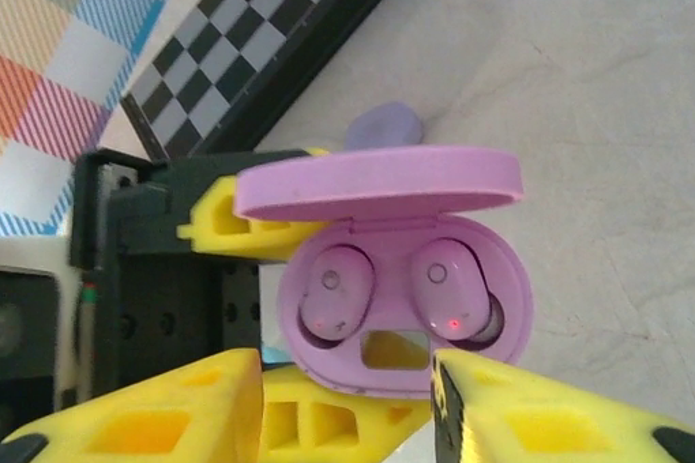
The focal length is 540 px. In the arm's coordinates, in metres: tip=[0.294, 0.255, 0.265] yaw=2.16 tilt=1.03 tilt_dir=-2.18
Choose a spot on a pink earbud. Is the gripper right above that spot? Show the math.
Pink earbud: pixel (335, 301)
Where the gripper would land: (414, 389)
Gap right in the picture ≈ -0.013 m
Gap up in the picture ≈ 0.018 m
Picture right, in the arm's axes = (cos(yaw), sin(yaw)) = (cos(2.16), sin(2.16)) = (-0.556, 0.831)
Picture up, in the arm's axes = (-sin(yaw), cos(yaw)) = (-0.831, -0.556)
Move = gap right · picture right + gap up · picture up = -0.013 · (-0.556, 0.831) + 0.018 · (-0.831, -0.556) = (-0.008, -0.021) m
Goal = tip + move = (0.294, 0.255) + (-0.008, -0.021) = (0.286, 0.234) m
Distance to move = √((-0.008)² + (-0.021)²) = 0.022 m
Lined up (within 0.02 m)? 0.022 ≥ 0.02, so no
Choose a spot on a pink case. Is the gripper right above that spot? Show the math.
Pink case: pixel (390, 199)
Where the gripper would land: (414, 389)
Gap right in the picture ≈ 0.013 m, after correcting for the viewing angle (in raw pixels, the point is left of the landing spot)
Gap up in the picture ≈ 0.029 m
Picture right, in the arm's axes = (cos(yaw), sin(yaw)) = (cos(2.16), sin(2.16)) = (-0.556, 0.831)
Picture up, in the arm's axes = (-sin(yaw), cos(yaw)) = (-0.831, -0.556)
Move = gap right · picture right + gap up · picture up = 0.013 · (-0.556, 0.831) + 0.029 · (-0.831, -0.556) = (-0.031, -0.005) m
Goal = tip + move = (0.294, 0.255) + (-0.031, -0.005) = (0.263, 0.250) m
Distance to move = √((-0.031)² + (-0.005)²) = 0.031 m
Lined up (within 0.02 m)? 0.031 ≥ 0.02, so no
